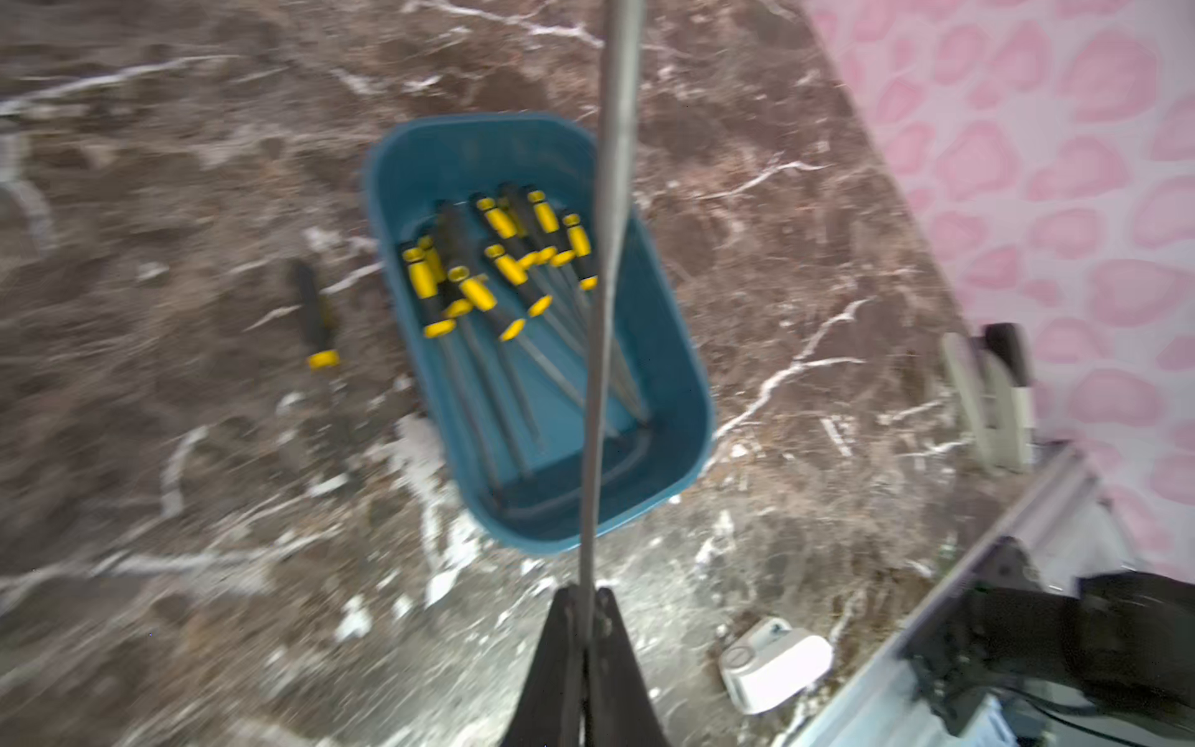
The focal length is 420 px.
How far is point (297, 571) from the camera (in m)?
0.224
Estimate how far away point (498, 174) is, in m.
0.307
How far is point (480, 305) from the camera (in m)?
0.273
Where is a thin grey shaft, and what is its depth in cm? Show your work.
Pixel: (467, 328)
Opposite edges: (463, 319), (525, 480)
Apparent size = sqrt((525 - 463)**2 + (480 - 319)**2) = 173 px
True size ~ 11.0 cm
Distance from the camera = focal length * true size / apparent size = 420 * 11.0 / 173 = 26.7 cm
